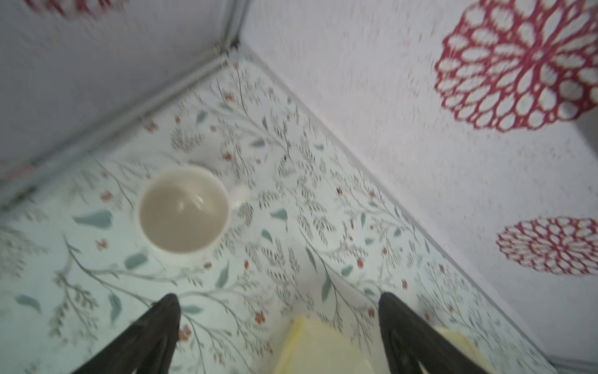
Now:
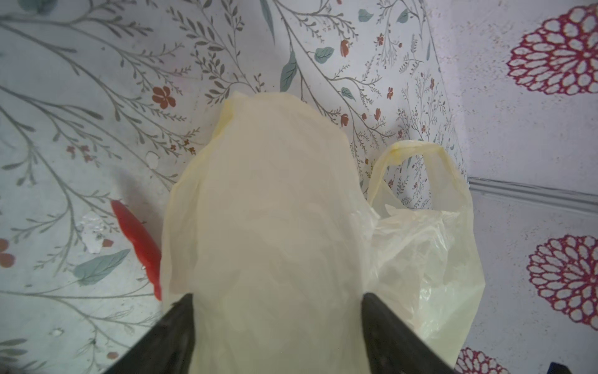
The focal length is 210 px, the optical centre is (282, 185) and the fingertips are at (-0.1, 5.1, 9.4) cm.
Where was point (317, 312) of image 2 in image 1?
out of view
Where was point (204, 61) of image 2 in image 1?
[280, 292]
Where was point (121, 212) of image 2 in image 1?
out of view
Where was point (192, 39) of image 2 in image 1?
[275, 282]
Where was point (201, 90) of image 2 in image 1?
[278, 309]
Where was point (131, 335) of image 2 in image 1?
out of view
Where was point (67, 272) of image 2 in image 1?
out of view
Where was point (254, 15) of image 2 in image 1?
[305, 261]
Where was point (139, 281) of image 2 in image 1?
out of view
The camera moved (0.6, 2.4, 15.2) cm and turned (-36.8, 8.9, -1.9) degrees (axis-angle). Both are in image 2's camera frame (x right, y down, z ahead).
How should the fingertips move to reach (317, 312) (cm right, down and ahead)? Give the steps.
In image 1: out of view, so can't triangulate
Depth: about 10.4 cm
Right of the camera: about 1.8 cm
Down from the camera: about 5.9 cm
From the fingertips = (right, down, depth) - fingertips = (1.8, 5.9, 10.4) - (-0.1, 5.1, 9.4) = (1.9, 0.8, 1.0) cm
Would closing now pinch that exact spot? maybe
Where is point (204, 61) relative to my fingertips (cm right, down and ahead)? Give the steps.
In image 1: (280, 292)
Lens distortion: small, but non-square pixels can throw off triangulation
Depth: about 15.5 cm
Right of the camera: about -5.7 cm
Down from the camera: about -8.6 cm
From the fingertips = (right, down, depth) - fingertips = (-5.7, -8.6, 15.5) - (-0.1, 5.1, 9.4) = (-5.6, -13.7, 6.1) cm
Would closing now pinch that exact spot? no
